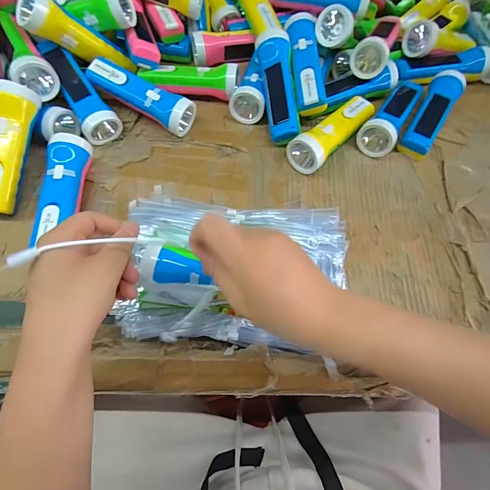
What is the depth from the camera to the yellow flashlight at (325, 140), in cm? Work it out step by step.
Edge pixels: (292, 167), (363, 97)
Actual size across the view ≈ 14.7 cm
Apparent size = √((363 − 292)² + (167 − 97)²) = 100 px
Focal length ≈ 310 px
Depth = focal length × actual size ÷ apparent size = 310 × 14.7 ÷ 100 = 45.6 cm
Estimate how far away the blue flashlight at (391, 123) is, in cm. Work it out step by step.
Edge pixels: (422, 87), (363, 154)
Actual size across the view ≈ 13.9 cm
Apparent size = √((422 − 363)² + (154 − 87)²) = 89 px
Depth = focal length × actual size ÷ apparent size = 310 × 13.9 ÷ 89 = 48.4 cm
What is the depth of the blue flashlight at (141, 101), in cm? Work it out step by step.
Edge pixels: (91, 62), (192, 124)
Actual size across the view ≈ 17.9 cm
Apparent size = √((192 − 91)² + (124 − 62)²) = 119 px
Depth = focal length × actual size ÷ apparent size = 310 × 17.9 ÷ 119 = 46.6 cm
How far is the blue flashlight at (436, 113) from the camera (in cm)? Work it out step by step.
Edge pixels: (456, 71), (408, 154)
Actual size across the view ≈ 15.1 cm
Apparent size = √((456 − 408)² + (154 − 71)²) = 96 px
Depth = focal length × actual size ÷ apparent size = 310 × 15.1 ÷ 96 = 48.8 cm
